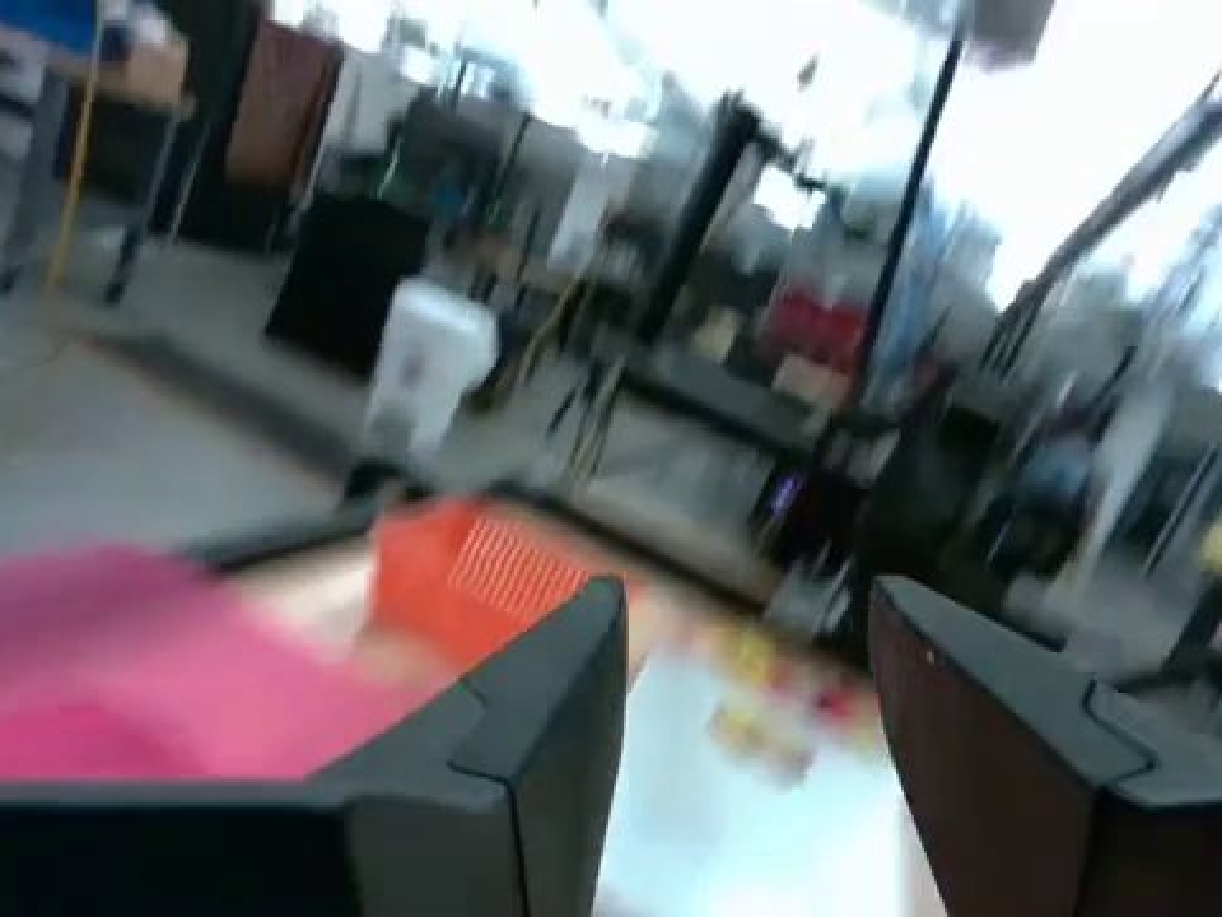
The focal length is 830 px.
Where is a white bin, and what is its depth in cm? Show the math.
Pixel: (441, 340)
Edges: (377, 362), (476, 384)
Apparent size = √((476 − 377)² + (384 − 362)²) = 101 px
Physical size ≈ 47.1 cm
Distance = focal length × physical size ÷ apparent size = 830 × 47.1 ÷ 101 = 387.1 cm
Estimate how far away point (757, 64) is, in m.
4.150
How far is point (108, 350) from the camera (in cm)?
330.6
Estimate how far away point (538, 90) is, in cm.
447.1
